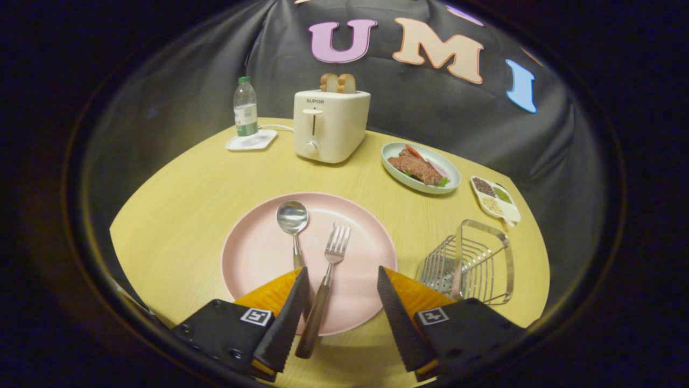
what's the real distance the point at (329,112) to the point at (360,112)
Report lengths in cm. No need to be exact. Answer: 10
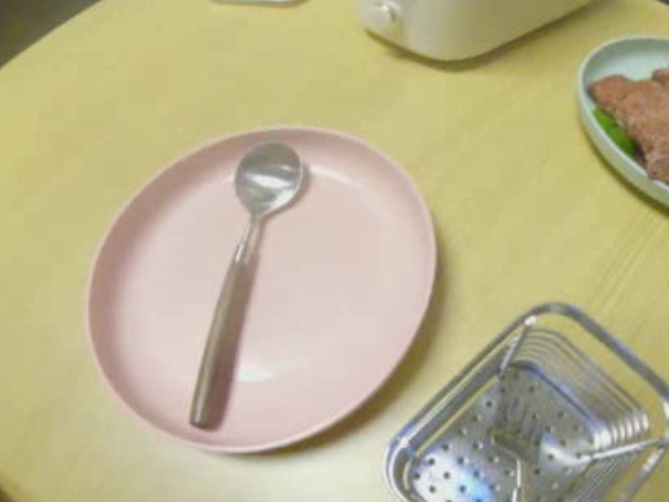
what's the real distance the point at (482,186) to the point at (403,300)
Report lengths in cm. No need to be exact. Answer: 11
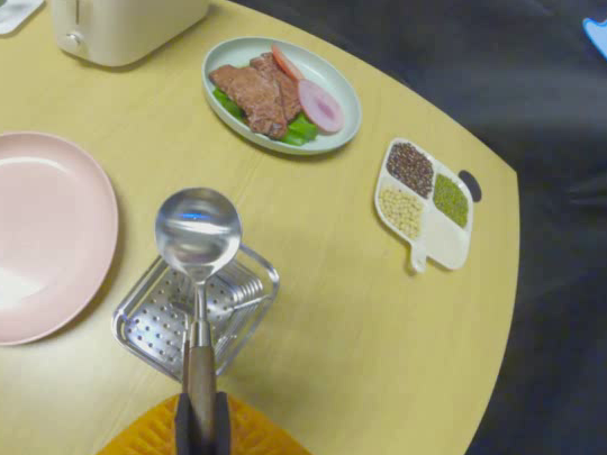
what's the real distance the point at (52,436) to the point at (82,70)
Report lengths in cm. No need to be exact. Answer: 45
